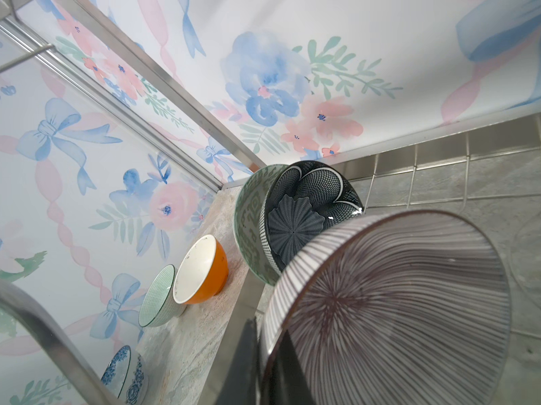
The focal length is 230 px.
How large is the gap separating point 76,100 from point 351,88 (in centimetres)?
61.6

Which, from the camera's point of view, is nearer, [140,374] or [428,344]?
[428,344]

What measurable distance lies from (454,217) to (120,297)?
0.687 meters

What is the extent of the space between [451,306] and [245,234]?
0.143m

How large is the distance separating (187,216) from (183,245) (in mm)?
80

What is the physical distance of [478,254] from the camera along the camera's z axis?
0.098 meters

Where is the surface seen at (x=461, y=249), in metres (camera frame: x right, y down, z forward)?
(0.081, 0.019, 0.099)

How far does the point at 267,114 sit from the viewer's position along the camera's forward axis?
0.403 metres

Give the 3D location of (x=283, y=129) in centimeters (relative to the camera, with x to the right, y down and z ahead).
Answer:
(2.2, -12.5, 41.4)

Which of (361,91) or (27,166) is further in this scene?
(27,166)

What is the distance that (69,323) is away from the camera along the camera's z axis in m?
0.496

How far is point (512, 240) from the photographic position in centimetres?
17.6

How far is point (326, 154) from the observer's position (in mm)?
420

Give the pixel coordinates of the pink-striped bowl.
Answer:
(397,308)

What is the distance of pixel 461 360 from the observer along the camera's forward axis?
106mm

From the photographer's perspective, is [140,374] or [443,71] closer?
[443,71]

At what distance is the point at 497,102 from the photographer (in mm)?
248

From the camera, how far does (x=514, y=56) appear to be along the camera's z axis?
0.705ft
